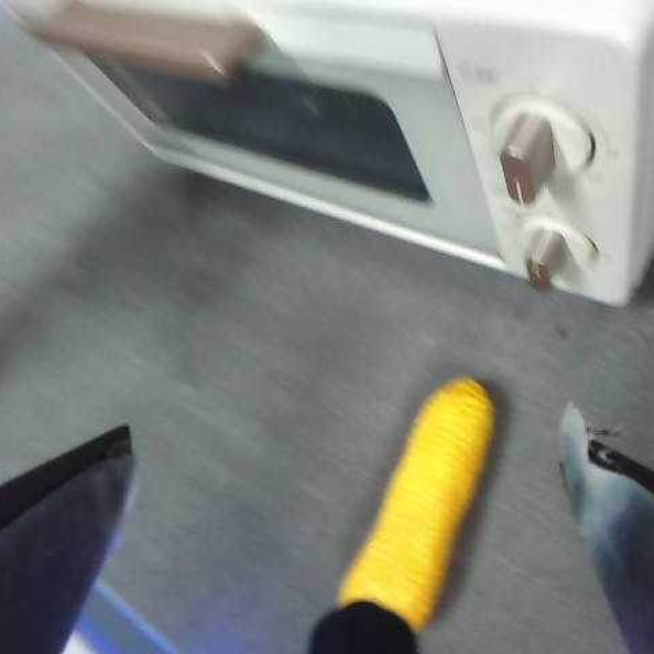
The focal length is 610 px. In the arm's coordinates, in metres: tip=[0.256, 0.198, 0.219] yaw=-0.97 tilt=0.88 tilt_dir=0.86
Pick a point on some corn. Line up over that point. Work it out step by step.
Corn: pixel (432, 497)
Going straight down, the gripper lands at: (471, 555)
Offset right in the image ≈ -0.015 m
Offset up in the image ≈ 0.025 m
Image right, in the arm's axes = (cos(yaw), sin(yaw)) = (cos(-0.97), sin(-0.97)) = (0.565, -0.825)
Image up, in the arm's axes = (-sin(yaw), cos(yaw)) = (0.825, 0.565)
Move = offset right · image right + offset up · image up = -0.015 · (0.565, -0.825) + 0.025 · (0.825, 0.565) = (0.012, 0.026) m
New position = tip + move = (0.256, 0.198) + (0.012, 0.026) = (0.268, 0.224) m
Length of the move = √(0.012² + 0.026²) = 0.029 m
Lined up before moving (within 0.02 m)? 0.029 ≥ 0.02, so no
